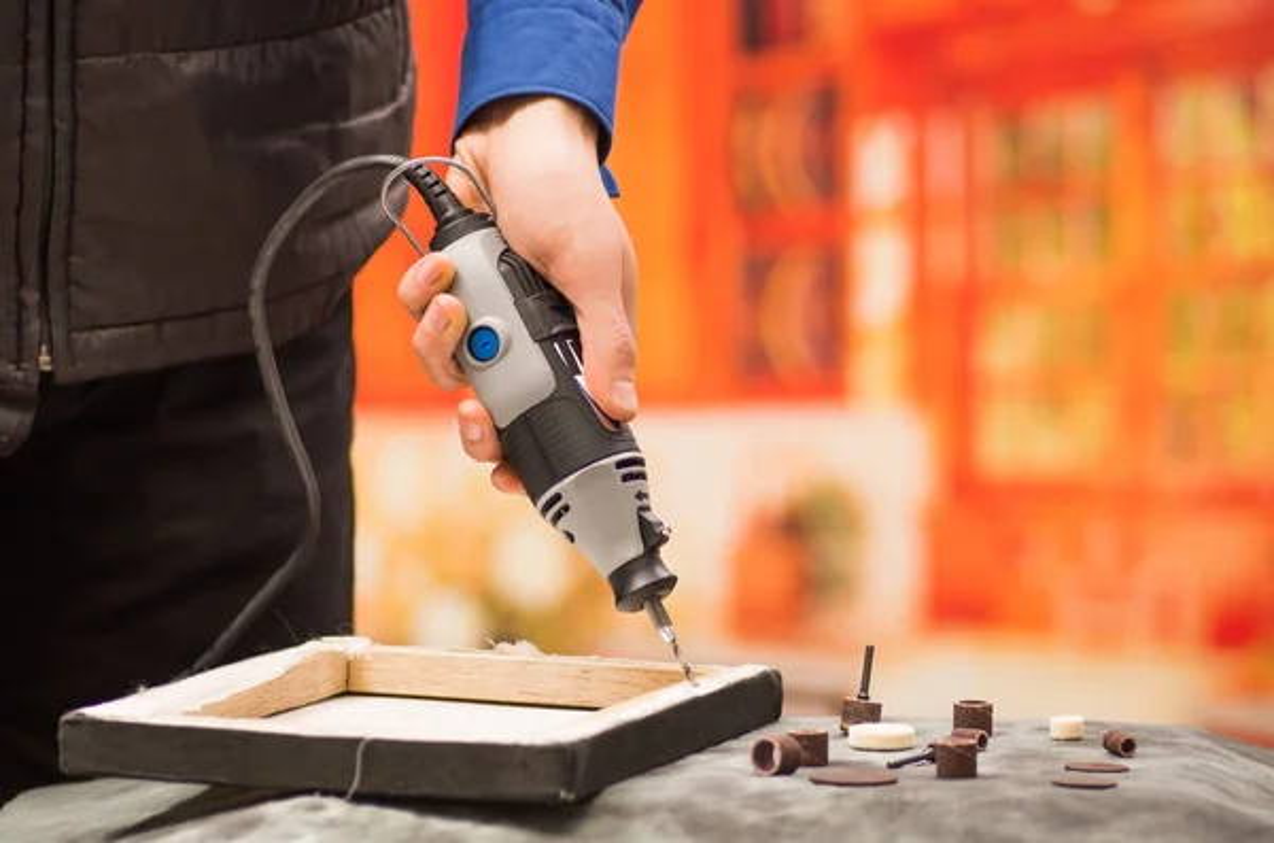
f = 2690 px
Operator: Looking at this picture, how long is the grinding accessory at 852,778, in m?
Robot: Roughly 0.030 meters.
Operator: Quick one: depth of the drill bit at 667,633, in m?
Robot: Roughly 1.037 meters.
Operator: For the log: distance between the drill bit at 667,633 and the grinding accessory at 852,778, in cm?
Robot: Roughly 13.5 centimeters.
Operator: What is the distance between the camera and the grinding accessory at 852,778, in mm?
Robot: Roughly 924 millimeters.
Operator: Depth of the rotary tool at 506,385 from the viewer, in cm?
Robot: Roughly 104.4 centimeters.
